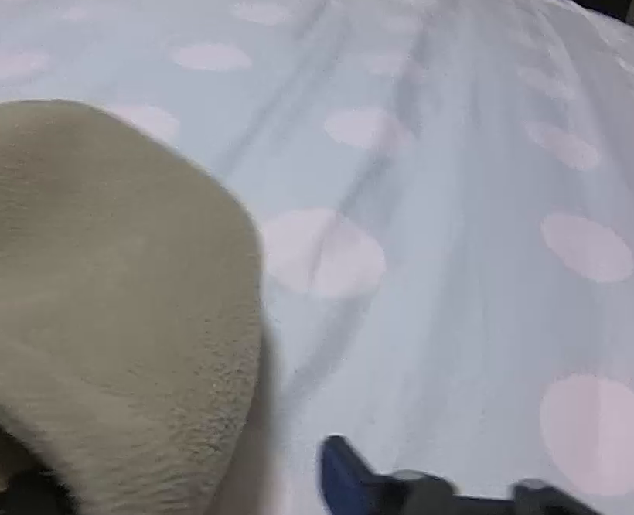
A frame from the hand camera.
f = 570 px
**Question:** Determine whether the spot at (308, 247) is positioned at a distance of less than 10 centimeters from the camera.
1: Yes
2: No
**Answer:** 2

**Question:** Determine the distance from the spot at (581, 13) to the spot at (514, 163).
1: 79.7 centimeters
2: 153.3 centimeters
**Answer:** 1

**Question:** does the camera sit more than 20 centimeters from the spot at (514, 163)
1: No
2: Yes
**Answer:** 2

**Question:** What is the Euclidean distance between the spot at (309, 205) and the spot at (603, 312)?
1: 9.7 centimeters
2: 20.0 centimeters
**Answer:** 2

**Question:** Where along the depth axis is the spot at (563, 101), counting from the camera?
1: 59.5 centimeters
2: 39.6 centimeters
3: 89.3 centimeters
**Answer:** 1

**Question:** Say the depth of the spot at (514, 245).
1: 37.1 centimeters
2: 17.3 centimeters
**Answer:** 1

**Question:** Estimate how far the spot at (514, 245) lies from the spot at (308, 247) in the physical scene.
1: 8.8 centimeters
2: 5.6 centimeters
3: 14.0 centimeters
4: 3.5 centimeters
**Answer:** 3

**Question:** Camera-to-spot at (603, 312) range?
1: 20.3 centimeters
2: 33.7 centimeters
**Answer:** 2

